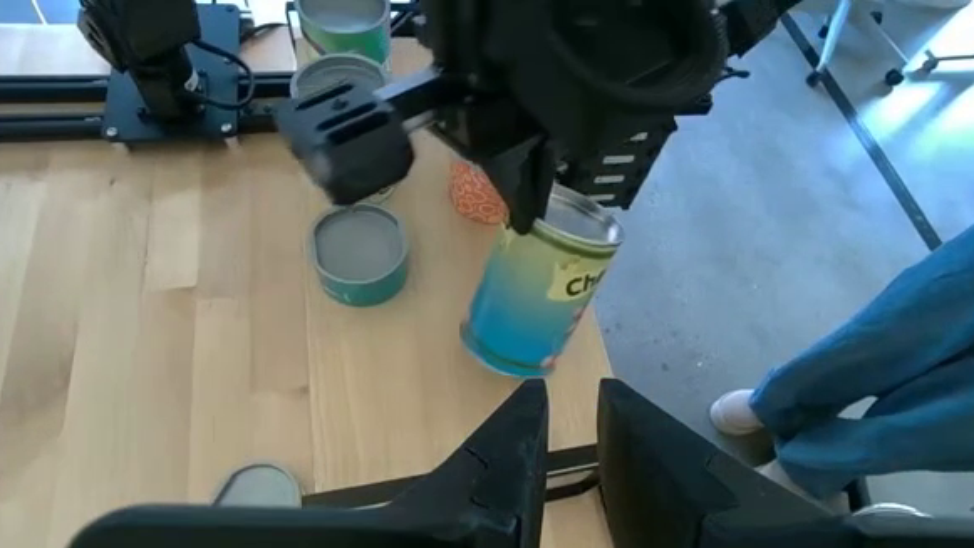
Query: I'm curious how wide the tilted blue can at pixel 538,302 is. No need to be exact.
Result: Approximately 62mm.
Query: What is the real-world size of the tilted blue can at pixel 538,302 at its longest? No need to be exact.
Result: Approximately 119mm.
